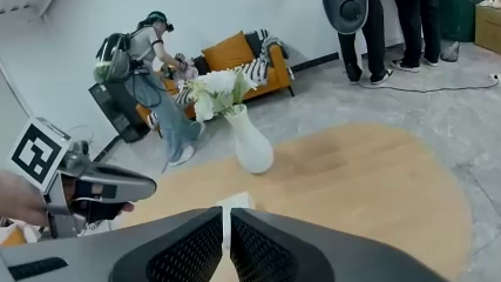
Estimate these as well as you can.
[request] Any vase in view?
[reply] Yes
